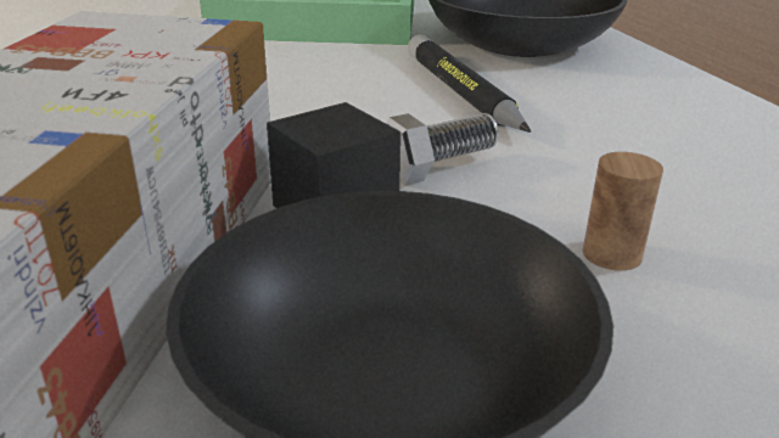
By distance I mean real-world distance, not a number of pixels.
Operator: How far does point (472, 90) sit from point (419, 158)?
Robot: 9.2 centimetres
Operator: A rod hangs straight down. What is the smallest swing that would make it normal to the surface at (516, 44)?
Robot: 44 degrees
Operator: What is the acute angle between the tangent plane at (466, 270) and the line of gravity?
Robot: 47 degrees
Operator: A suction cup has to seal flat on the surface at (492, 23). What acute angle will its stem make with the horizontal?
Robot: 21 degrees
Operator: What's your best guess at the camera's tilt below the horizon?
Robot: 31 degrees
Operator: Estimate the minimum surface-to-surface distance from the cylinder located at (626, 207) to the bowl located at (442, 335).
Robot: 3.4 centimetres
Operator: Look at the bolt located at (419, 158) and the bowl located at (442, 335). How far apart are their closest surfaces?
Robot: 5.2 centimetres
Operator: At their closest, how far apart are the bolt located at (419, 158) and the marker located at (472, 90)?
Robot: 2.2 centimetres
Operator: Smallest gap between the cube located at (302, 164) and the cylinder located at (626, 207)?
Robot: 6.9 centimetres
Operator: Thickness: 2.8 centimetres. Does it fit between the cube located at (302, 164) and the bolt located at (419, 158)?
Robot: No
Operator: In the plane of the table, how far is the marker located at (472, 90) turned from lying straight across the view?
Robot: 70 degrees
